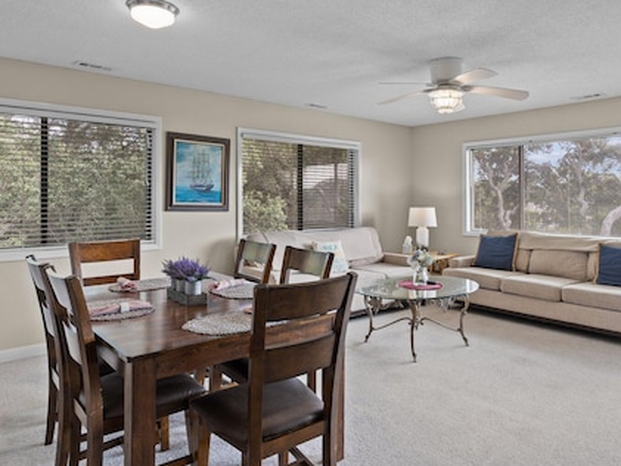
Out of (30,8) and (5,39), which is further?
(5,39)

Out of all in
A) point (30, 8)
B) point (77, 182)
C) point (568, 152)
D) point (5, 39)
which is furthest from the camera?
point (568, 152)

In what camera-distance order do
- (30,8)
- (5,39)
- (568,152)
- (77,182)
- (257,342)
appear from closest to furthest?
1. (257,342)
2. (30,8)
3. (5,39)
4. (77,182)
5. (568,152)

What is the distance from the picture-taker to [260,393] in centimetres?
167

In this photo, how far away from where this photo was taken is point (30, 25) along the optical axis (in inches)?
122

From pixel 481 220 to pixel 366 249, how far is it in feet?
5.38

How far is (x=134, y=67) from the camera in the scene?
13.2ft

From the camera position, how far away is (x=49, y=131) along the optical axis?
406 cm

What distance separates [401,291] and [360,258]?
2.01m

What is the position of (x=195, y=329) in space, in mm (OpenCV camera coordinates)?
(-444, 374, 1916)

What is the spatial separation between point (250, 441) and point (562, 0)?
2.67 metres

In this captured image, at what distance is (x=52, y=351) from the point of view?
98.3 inches

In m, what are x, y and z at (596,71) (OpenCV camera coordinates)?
(2.42, -1.36, 3.76)

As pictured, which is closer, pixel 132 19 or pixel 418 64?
pixel 132 19

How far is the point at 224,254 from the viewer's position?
201 inches

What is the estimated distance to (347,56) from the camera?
11.7 ft

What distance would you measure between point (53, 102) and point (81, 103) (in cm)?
21

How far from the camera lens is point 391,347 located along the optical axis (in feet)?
13.5

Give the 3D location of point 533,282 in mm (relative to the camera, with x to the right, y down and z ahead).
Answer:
(2247, 496, 4639)

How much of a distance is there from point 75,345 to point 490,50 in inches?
124

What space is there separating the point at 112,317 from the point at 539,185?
5.11 metres

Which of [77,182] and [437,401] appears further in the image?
[77,182]

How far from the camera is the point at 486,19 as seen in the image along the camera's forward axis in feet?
9.00
